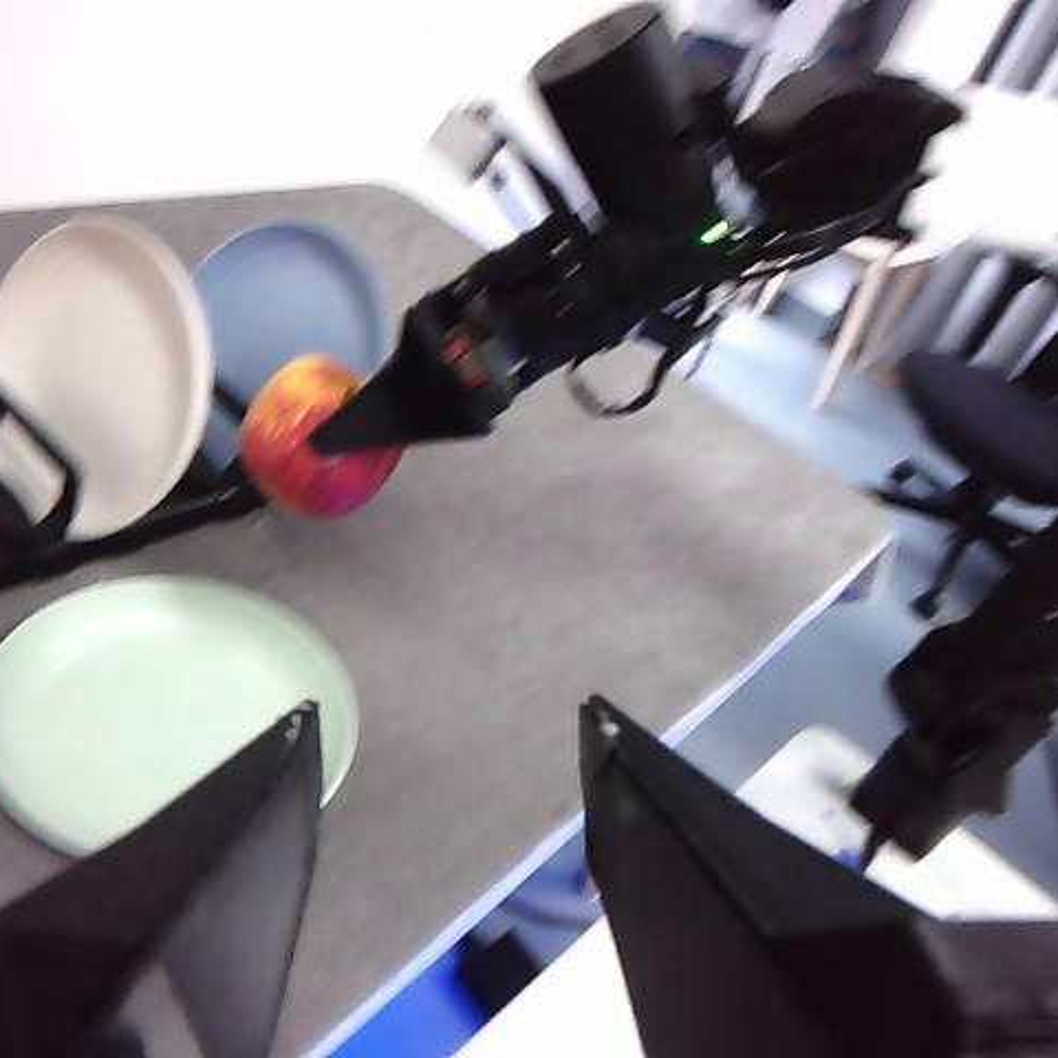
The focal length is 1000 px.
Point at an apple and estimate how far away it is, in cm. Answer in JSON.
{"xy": [300, 433], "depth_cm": 52.8}
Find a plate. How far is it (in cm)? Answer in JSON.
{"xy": [162, 706], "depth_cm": 57.9}
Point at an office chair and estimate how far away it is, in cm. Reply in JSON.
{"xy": [1010, 430], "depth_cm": 223.2}
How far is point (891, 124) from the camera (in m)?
0.396
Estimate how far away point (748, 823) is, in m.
0.096
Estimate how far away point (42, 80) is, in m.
0.940
